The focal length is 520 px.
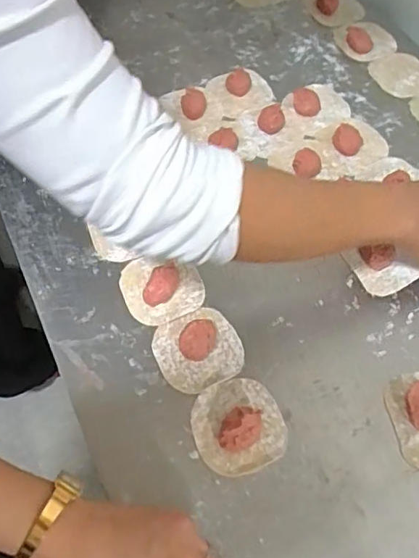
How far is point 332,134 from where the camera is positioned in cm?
62.5

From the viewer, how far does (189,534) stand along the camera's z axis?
0.375m

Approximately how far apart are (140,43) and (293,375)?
476 mm

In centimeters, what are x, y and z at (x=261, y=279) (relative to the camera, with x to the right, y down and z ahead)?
(5.3, -0.1, 54.1)

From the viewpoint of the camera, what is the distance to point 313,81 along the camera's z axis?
664 millimetres

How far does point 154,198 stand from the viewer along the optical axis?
0.323m

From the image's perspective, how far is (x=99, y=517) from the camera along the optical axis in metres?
0.369

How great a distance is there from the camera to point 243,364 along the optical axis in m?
0.500

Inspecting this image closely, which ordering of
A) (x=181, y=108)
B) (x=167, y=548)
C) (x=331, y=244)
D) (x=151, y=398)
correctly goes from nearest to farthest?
(x=167, y=548), (x=331, y=244), (x=151, y=398), (x=181, y=108)

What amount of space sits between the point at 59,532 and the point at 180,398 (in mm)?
160

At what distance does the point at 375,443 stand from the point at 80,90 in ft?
1.242

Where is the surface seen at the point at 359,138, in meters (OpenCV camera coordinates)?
(0.182, -0.171, 0.621)

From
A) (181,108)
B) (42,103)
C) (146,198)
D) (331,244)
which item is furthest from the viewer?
(181,108)

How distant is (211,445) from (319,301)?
6.83 inches

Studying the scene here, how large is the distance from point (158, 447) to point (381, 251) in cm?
28.9

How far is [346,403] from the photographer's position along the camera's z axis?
48.7cm

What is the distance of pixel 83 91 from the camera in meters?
0.284

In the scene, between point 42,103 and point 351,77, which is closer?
point 42,103

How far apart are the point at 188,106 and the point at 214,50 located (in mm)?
129

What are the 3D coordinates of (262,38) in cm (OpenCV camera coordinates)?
(7.6, -34.0, 70.6)

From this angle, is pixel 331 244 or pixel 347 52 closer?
pixel 331 244

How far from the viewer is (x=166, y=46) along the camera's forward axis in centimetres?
68.9

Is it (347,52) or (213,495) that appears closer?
(213,495)
